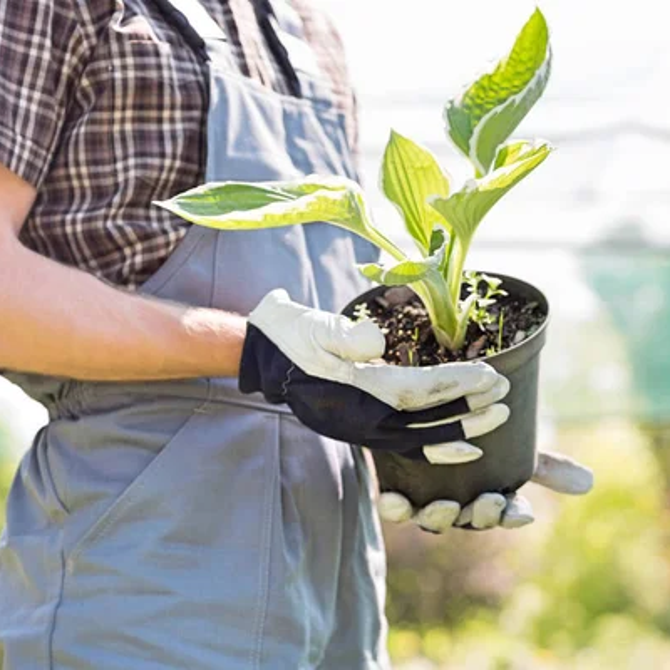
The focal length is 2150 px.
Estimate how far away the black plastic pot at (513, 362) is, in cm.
171.6
